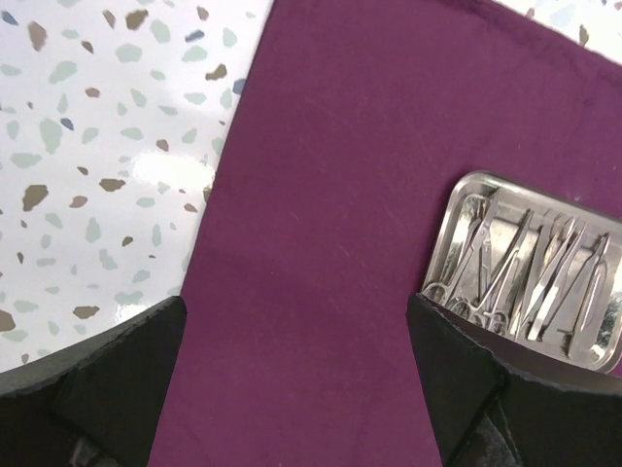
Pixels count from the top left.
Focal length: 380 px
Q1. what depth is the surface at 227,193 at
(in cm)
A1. 32.1 centimetres.

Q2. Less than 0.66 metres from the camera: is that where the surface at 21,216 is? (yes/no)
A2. Yes.

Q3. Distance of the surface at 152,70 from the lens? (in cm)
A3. 30.4 centimetres.

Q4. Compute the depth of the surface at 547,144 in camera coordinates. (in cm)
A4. 37.6 centimetres.

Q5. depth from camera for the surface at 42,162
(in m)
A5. 0.294 metres.

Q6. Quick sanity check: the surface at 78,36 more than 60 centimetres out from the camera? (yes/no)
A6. No.

